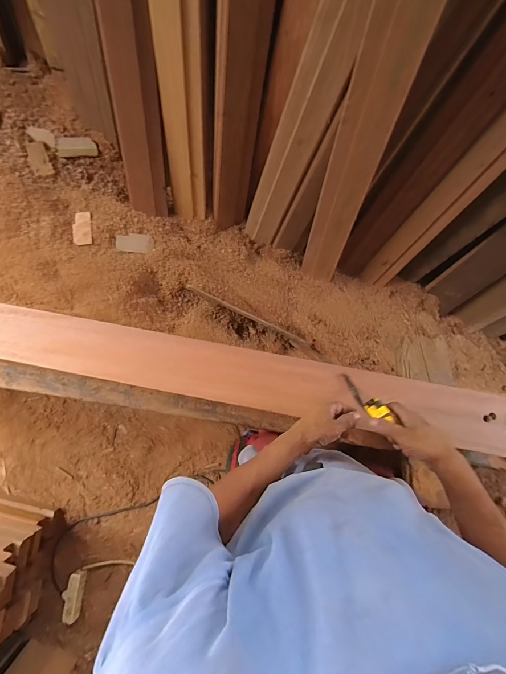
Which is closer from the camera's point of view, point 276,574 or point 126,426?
point 276,574

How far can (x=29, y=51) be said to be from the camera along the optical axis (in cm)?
89.7

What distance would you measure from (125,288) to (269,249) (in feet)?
1.558

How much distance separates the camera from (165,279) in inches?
37.90

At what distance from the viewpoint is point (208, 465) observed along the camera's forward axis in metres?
1.319

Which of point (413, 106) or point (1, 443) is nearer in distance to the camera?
point (413, 106)

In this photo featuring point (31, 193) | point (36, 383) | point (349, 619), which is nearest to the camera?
point (349, 619)

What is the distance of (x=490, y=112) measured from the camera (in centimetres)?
61.2

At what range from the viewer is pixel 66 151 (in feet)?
3.037

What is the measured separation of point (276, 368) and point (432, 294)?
72.6 centimetres

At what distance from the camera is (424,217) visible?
856 millimetres

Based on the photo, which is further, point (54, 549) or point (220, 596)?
point (54, 549)

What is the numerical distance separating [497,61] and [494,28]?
5.1 centimetres

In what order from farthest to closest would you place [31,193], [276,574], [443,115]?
[31,193], [443,115], [276,574]

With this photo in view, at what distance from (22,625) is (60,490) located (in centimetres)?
42.3

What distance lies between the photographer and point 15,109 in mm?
895

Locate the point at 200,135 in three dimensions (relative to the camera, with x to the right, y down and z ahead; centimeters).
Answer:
(-12.8, -49.5, 78.7)

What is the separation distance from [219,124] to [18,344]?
68.4 cm

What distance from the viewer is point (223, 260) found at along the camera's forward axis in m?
1.023

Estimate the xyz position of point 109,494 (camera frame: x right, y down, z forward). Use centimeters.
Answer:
(-57.9, 63.6, 128.8)

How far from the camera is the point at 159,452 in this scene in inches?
52.66

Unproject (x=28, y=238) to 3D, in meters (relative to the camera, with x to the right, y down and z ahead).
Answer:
(-0.611, -0.267, 0.870)

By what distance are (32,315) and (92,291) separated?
0.166m
